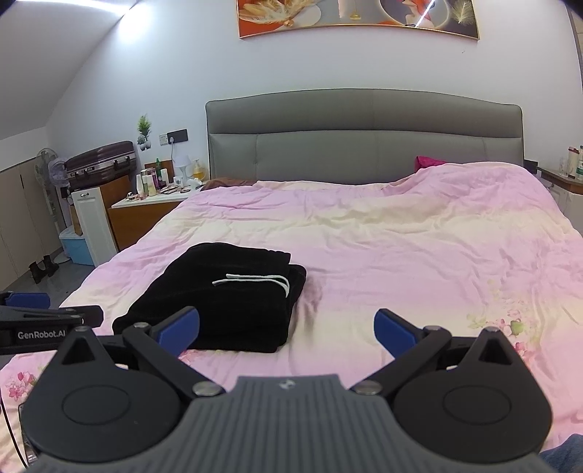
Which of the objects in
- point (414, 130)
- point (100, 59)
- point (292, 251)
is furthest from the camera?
point (100, 59)

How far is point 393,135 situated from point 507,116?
771 millimetres

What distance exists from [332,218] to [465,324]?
1.716 ft

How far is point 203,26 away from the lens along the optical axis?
1.301 metres

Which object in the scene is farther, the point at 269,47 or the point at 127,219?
the point at 127,219

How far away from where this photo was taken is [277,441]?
4.0cm

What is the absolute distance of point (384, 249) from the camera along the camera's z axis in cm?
69.7

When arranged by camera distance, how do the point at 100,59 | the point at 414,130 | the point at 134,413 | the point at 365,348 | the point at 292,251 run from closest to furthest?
the point at 134,413 < the point at 365,348 < the point at 292,251 < the point at 414,130 < the point at 100,59

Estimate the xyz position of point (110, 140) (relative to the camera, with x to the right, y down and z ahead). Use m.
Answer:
(-1.503, -0.869, 1.791)

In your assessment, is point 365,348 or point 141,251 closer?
point 365,348

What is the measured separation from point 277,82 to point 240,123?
0.339 meters

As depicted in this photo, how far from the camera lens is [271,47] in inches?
52.12

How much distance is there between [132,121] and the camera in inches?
66.70

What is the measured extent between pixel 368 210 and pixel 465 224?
33.5 cm

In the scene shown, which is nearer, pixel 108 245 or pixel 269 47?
pixel 269 47

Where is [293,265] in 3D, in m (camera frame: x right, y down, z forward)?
(0.007, 0.048, 0.617)

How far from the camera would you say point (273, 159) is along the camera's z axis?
140.9 centimetres

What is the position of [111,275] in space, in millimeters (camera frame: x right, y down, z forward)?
(-485, 85, 617)

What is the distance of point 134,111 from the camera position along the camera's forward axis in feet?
5.431

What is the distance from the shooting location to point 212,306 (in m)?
0.445

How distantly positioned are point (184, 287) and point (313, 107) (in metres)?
1.215

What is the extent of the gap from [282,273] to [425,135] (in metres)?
1.196

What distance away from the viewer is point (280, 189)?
4.102 ft
